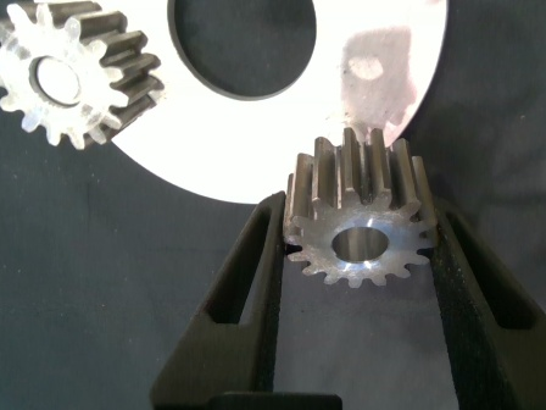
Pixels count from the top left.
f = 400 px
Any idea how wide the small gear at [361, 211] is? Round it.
Something like 4 cm.
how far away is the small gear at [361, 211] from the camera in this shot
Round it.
Somewhere near 10 cm.
